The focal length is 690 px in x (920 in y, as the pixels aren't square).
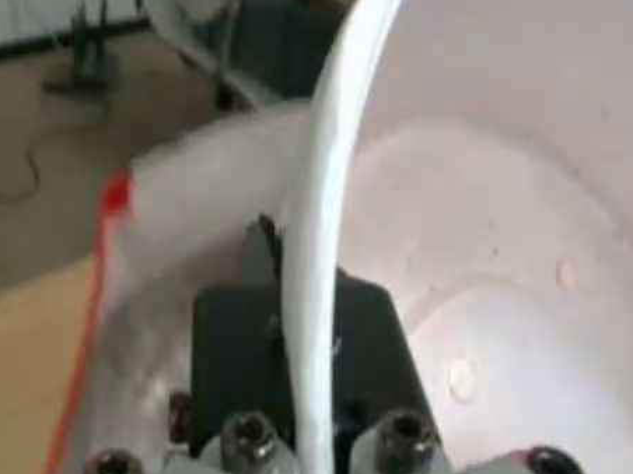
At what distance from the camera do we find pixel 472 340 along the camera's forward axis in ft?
0.711

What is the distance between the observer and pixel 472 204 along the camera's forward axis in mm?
226

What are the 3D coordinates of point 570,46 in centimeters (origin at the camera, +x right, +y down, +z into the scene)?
(7.6, -4.3, 22.1)

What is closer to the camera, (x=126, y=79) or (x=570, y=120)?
(x=570, y=120)

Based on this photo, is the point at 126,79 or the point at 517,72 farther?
the point at 126,79

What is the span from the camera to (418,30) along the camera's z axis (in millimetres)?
196

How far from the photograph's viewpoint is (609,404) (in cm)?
22.8

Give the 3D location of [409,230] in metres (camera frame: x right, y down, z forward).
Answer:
(0.028, -0.001, 0.216)

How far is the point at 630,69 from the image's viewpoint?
0.740 ft

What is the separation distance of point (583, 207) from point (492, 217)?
3.3 centimetres

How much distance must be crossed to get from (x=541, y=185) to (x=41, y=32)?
9.589ft

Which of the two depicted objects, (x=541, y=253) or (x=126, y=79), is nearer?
(x=541, y=253)

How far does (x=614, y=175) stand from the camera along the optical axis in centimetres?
23.8

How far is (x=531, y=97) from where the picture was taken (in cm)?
22.8

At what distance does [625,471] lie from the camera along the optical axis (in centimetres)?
22.5

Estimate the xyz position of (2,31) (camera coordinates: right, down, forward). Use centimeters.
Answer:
(-130.0, -64.4, 269.0)

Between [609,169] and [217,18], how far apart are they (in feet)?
5.577

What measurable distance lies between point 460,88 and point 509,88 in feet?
0.053

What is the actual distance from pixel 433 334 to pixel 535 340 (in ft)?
0.117

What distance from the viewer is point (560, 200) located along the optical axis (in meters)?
0.236

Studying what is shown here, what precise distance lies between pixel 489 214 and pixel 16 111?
8.635 feet
